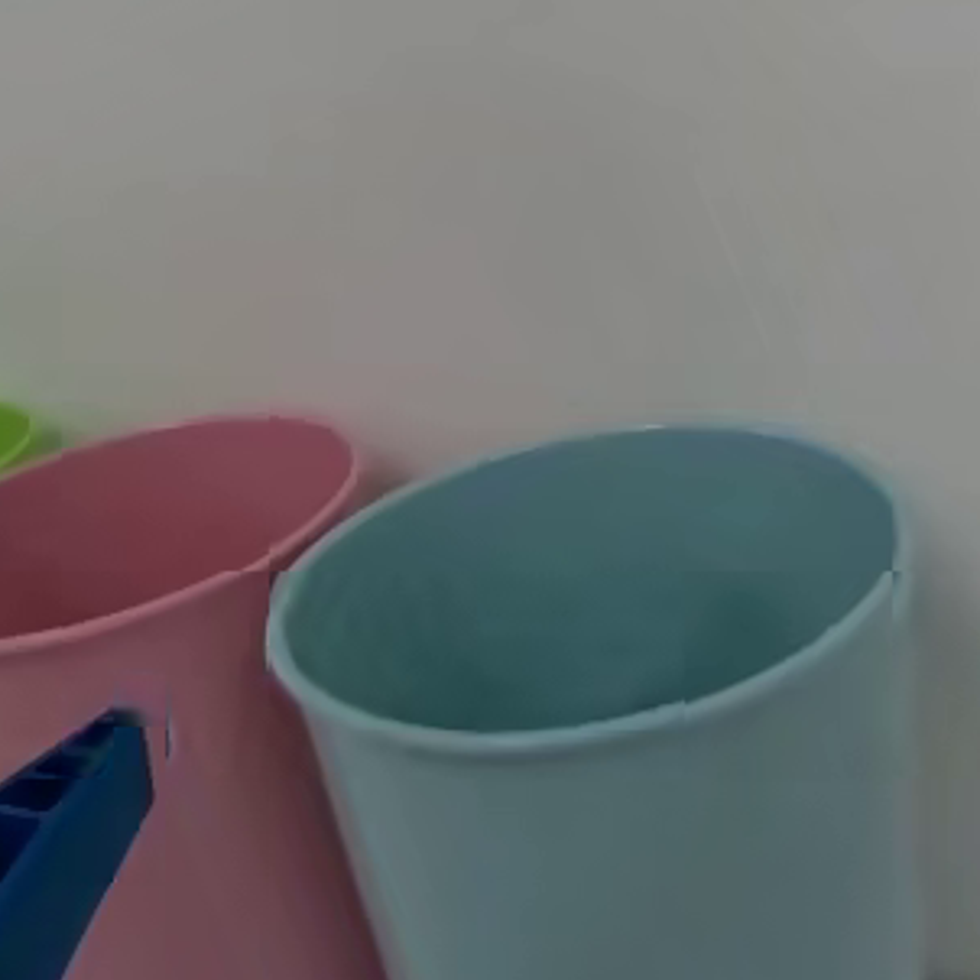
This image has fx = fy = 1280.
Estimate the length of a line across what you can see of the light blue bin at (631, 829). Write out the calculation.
True size ≈ 13.9 cm
Edges: (377, 927), (912, 908)
Size in pixels = √((912 - 377)² + (927 - 908)²) = 535 px
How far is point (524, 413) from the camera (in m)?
0.45
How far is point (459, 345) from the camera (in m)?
0.45
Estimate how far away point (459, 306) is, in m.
0.45
